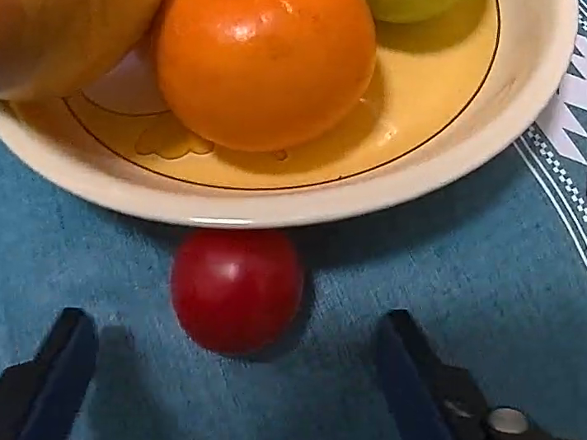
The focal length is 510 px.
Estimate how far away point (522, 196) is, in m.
0.129
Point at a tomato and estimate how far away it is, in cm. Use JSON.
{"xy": [237, 292], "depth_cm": 10.8}
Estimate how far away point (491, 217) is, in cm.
12.9
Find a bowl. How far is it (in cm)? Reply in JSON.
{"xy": [521, 113], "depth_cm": 10.3}
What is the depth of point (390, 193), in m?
0.100
